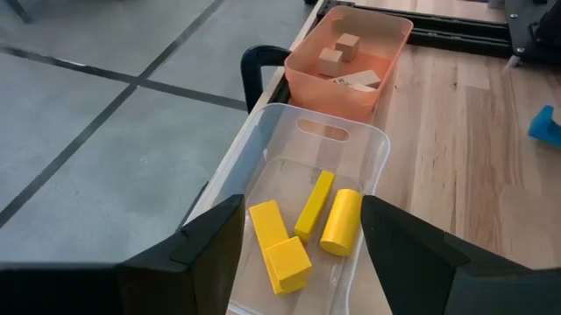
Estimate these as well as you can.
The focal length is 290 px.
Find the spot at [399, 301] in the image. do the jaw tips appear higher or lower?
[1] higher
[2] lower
1
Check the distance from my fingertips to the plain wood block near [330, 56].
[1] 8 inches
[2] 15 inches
2
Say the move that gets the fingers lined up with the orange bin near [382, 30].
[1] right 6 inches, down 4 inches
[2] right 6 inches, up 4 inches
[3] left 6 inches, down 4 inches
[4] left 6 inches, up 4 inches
2
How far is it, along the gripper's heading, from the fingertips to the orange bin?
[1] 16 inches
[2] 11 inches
1
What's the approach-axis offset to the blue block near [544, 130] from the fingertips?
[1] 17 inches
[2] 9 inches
2
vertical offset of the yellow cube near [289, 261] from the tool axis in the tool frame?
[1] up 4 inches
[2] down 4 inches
2
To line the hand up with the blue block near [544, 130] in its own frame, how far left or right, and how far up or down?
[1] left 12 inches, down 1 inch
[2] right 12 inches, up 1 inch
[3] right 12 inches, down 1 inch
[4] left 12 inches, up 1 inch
3
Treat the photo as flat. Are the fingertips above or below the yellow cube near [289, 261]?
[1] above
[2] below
1
